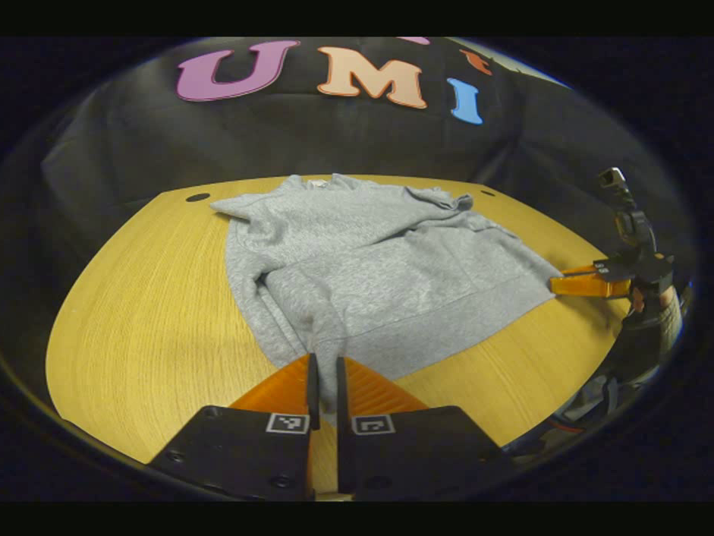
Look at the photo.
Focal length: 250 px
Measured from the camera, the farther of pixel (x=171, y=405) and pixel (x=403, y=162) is pixel (x=403, y=162).
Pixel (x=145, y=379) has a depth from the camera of 11.8 cm.
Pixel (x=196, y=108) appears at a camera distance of 41.7 cm.
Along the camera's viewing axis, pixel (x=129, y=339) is 14.4 cm out.
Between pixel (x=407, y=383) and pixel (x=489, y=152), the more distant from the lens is pixel (x=489, y=152).
